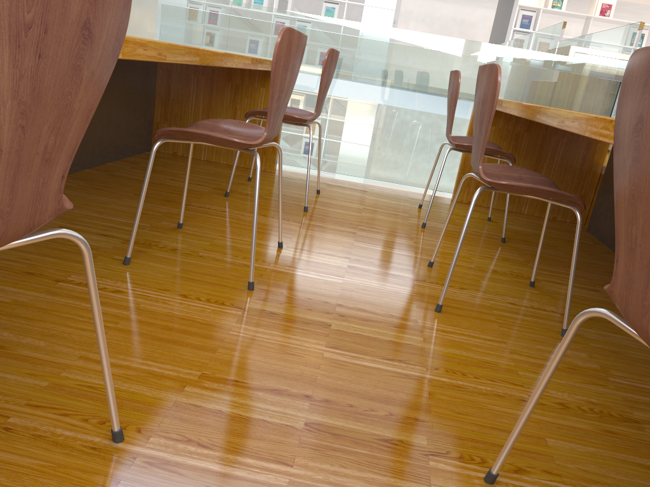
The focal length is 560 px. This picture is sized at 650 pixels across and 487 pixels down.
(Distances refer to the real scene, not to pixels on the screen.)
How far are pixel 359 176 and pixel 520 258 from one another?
1245 mm

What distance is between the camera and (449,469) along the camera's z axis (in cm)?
96

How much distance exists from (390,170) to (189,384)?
241cm

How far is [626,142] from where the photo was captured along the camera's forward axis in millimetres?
675

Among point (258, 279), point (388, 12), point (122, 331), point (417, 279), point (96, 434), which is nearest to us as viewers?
point (96, 434)

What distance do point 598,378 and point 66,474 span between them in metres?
1.19

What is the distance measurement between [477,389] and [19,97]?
104 cm

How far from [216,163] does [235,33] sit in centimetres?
72

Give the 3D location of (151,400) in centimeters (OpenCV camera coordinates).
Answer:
(-31, 28, 100)

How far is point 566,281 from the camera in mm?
2105

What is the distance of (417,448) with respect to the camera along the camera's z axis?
3.27ft

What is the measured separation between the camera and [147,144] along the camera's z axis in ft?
10.4

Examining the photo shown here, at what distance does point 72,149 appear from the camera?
652mm

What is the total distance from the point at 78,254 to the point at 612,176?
2.55 m

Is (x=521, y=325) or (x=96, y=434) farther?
(x=521, y=325)

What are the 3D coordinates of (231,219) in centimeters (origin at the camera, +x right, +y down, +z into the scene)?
(-36, -9, 217)

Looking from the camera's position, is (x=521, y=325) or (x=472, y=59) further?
(x=472, y=59)

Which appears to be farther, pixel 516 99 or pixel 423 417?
pixel 516 99

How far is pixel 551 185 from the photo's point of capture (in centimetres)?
179

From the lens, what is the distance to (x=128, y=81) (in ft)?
9.19

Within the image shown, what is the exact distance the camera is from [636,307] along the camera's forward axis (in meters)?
0.63

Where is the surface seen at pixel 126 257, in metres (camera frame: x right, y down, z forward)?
(-0.56, 0.04, 1.57)

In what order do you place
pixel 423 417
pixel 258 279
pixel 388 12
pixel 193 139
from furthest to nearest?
pixel 388 12
pixel 258 279
pixel 193 139
pixel 423 417
